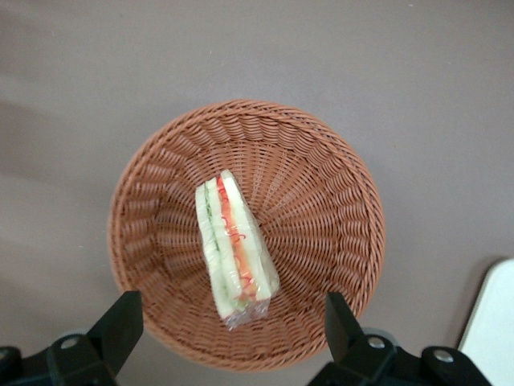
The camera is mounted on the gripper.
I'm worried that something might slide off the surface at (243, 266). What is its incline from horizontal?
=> 35°
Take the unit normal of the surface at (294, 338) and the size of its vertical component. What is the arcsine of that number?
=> 34°
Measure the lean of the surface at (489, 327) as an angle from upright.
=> 88°
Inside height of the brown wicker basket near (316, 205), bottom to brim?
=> 4 cm
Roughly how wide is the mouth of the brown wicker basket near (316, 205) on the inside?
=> 28 cm
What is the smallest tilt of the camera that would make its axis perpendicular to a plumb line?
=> 85°
